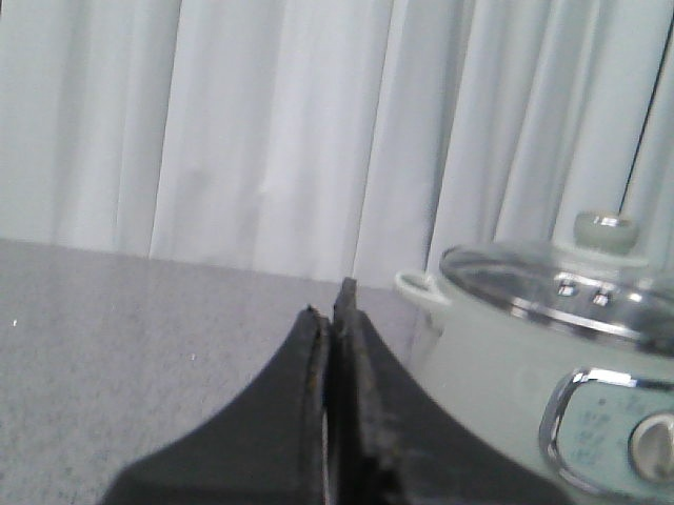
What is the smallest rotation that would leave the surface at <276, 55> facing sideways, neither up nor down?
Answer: 4°
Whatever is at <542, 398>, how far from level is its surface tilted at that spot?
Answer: 86°
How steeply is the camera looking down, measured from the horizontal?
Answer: 12°
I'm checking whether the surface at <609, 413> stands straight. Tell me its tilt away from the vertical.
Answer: 9°
